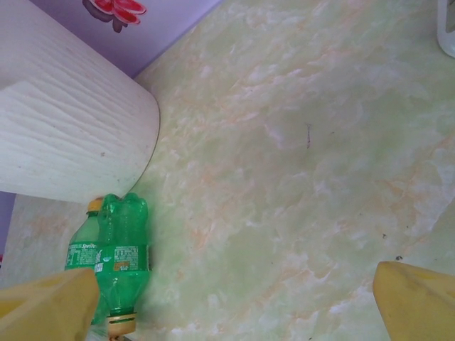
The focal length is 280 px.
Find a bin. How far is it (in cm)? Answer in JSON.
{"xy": [64, 128], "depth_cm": 31.5}
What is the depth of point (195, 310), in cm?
29.3
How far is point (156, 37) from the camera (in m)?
0.515
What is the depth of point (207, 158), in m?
0.353
